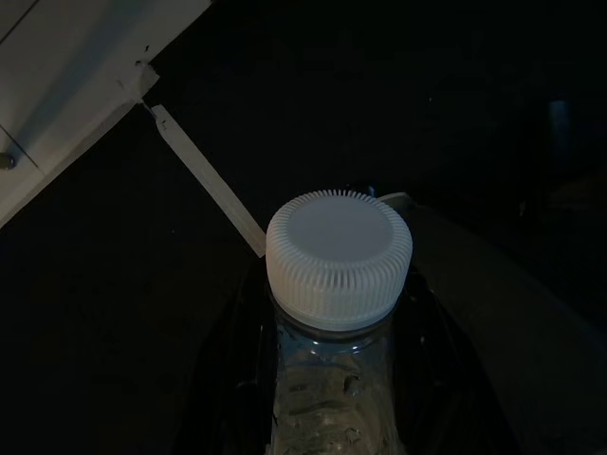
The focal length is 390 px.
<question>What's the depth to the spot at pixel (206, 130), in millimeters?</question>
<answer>590 millimeters</answer>
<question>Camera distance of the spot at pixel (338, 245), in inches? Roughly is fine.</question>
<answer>3 inches</answer>
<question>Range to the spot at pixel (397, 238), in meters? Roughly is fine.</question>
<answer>0.07 meters</answer>
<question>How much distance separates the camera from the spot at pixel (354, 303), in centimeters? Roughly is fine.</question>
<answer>7 centimeters</answer>
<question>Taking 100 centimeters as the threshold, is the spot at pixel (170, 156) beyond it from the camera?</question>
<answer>no</answer>
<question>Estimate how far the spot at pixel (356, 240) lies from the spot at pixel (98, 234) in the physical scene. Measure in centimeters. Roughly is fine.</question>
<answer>69 centimeters</answer>
